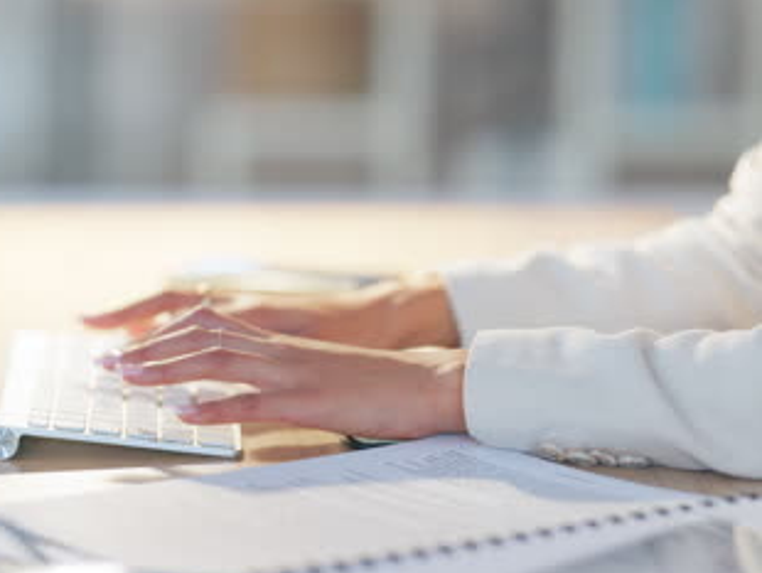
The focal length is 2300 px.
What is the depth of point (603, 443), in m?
1.069
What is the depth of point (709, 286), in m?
1.273
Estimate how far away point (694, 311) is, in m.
1.267
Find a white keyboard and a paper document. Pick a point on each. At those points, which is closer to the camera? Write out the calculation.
White keyboard: at (97, 402), depth ≈ 114.1 cm
Paper document: at (325, 510), depth ≈ 96.7 cm
Comparison: 96.7 < 114.1
Closer to the camera: paper document
